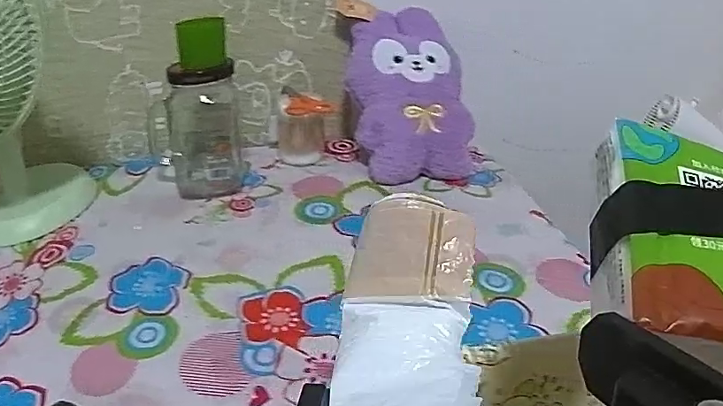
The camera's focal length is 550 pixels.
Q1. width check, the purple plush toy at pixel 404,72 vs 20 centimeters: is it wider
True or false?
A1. False

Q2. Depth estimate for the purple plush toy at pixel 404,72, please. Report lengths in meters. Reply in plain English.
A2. Relative to the camera, the purple plush toy at pixel 404,72 sits at a depth of 0.573 meters.

